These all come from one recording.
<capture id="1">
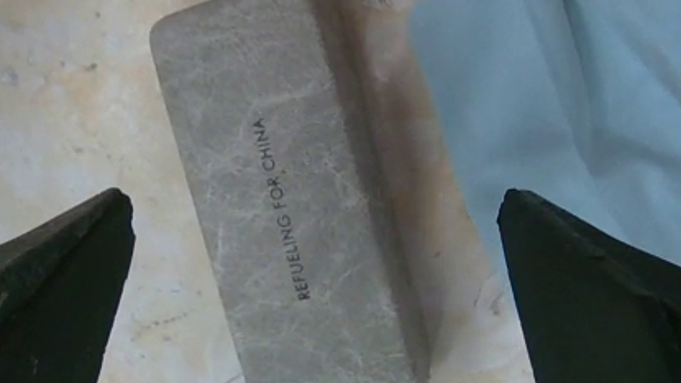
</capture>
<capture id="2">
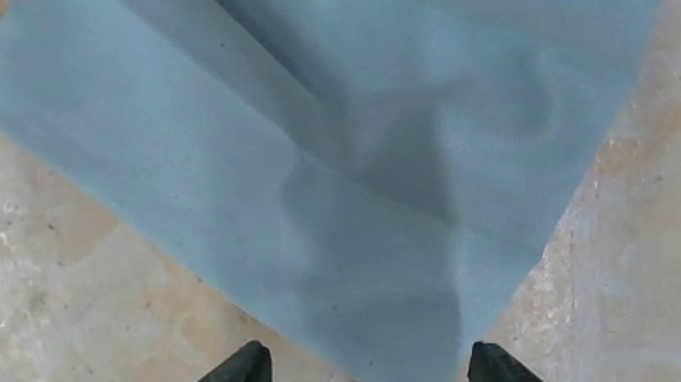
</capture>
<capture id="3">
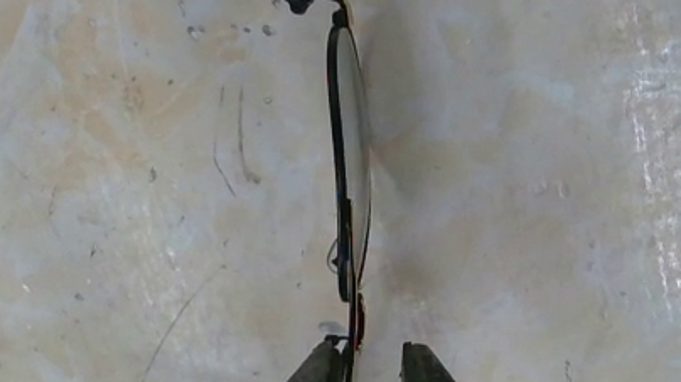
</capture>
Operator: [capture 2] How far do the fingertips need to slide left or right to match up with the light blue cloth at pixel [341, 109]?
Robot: 8 mm left
